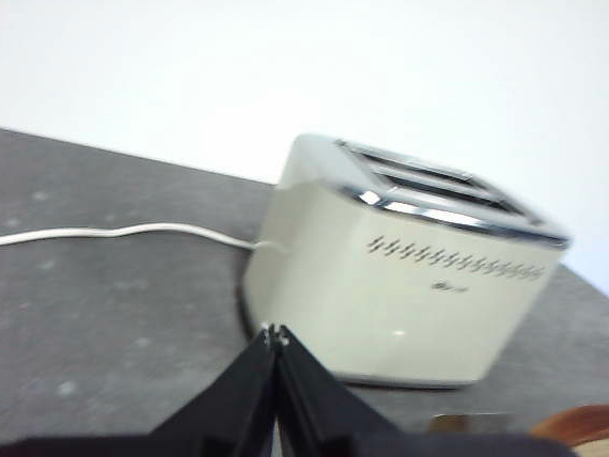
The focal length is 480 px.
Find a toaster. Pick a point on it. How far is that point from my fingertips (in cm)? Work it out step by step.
Where the fingertips would meet: pixel (274, 341), depth ~ 13.3 cm
Toaster: pixel (403, 267), depth ~ 36.8 cm
Forward = object depth - fingertip depth = 36.8 - 13.3 = 23.5 cm
Right of the fingertips ~ 9.7 cm
Down from the fingertips ~ -0.9 cm
Total distance = sqrt(forward**2 + right**2 + down**2) = sqrt(23.5**2 + 9.7**2 + (-0.9)**2) = 25.4 cm
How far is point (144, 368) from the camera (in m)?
0.378
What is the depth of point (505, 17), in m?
0.805
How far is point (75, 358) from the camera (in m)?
0.365
